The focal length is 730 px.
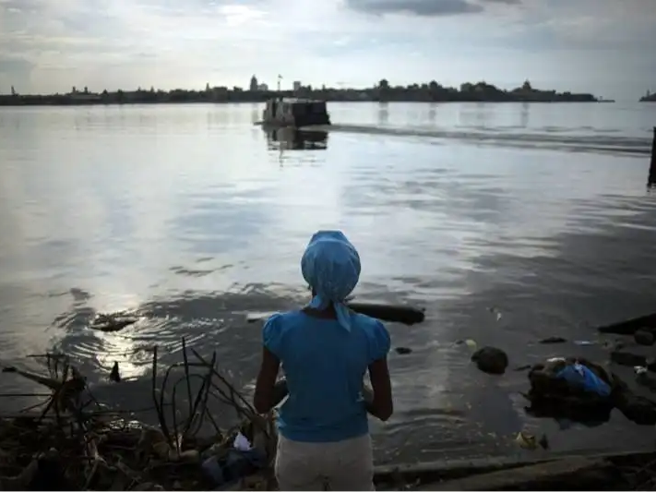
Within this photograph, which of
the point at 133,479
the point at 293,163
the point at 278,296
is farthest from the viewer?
the point at 293,163

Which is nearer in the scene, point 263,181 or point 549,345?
point 549,345

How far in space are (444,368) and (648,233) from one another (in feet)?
18.3

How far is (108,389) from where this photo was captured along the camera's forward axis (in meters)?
4.52

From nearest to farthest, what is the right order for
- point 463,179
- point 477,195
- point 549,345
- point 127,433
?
point 127,433 < point 549,345 < point 477,195 < point 463,179

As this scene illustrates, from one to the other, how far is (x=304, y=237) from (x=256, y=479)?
640 centimetres

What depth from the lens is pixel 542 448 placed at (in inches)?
147

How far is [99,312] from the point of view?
605 centimetres

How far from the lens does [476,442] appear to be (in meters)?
3.80

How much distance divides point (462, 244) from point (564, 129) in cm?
2803

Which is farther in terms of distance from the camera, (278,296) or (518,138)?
(518,138)

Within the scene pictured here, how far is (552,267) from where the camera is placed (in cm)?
751

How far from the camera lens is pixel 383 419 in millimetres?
2079

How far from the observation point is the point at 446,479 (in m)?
2.92

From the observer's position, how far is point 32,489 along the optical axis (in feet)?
9.71

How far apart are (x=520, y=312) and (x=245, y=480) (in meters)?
3.61

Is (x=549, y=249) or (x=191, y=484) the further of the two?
(x=549, y=249)

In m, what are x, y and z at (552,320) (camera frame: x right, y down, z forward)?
(1.78, 0.59, 5.79)

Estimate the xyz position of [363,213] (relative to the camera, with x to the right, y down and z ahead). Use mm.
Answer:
(538, -496, 11152)

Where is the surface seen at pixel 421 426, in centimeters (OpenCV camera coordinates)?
(51, 99, 399)

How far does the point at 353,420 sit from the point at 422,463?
1153 millimetres

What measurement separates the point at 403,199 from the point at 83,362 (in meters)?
8.32

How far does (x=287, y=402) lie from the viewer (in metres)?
2.03
